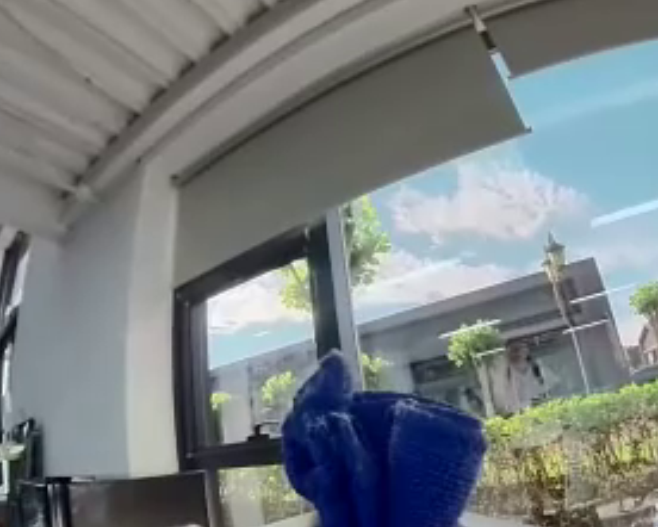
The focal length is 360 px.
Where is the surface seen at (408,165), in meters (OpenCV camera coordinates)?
(0.275, -0.353, 1.259)

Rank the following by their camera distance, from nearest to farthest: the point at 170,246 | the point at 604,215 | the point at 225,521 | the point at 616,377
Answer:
the point at 616,377, the point at 604,215, the point at 225,521, the point at 170,246

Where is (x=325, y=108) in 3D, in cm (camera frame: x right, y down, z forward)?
(-2.8, -70.2, 161.9)

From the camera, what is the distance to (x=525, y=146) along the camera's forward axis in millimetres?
1294

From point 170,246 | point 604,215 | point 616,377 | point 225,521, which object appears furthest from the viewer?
point 170,246

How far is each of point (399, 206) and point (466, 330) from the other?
22.92 inches

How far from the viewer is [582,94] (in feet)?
4.050

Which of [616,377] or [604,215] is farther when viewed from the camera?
[604,215]

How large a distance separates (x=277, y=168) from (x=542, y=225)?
1.142m

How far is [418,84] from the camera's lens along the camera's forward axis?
4.509 feet

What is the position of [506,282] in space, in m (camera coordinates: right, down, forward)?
(0.616, 0.053, 1.159)

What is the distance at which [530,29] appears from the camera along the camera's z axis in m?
1.184

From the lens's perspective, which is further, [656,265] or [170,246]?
[170,246]

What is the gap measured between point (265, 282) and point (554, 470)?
1.360 metres

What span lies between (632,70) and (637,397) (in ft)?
4.384

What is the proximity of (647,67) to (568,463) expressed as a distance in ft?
5.327

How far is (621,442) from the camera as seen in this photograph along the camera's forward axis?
804 millimetres

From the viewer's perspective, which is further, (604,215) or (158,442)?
(158,442)

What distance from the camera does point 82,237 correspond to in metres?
2.278

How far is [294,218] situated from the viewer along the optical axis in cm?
149.3

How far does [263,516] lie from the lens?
1.294 meters

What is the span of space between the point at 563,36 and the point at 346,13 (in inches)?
34.50

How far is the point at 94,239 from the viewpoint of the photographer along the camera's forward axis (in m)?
2.129
